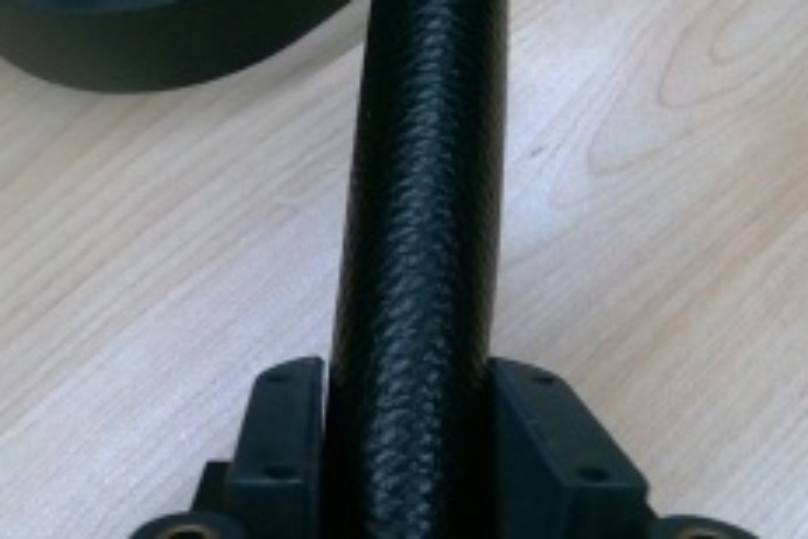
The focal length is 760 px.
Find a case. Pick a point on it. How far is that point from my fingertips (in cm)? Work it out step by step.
Where the fingertips would meet: at (398, 421), depth ≈ 11.2 cm
Case: at (417, 306), depth ≈ 10.0 cm
Ahead = object depth - fingertip depth = 10.0 - 11.2 = -1.2 cm
Right of the fingertips ≈ 0.1 cm
Down from the fingertips ≈ -1.6 cm
Total distance = √(ahead² + right² + down²) = √((-1.2)² + 0.1² + (-1.6)²) = 2.0 cm
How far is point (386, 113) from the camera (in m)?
0.118
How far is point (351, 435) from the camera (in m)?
0.096
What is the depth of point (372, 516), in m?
0.091
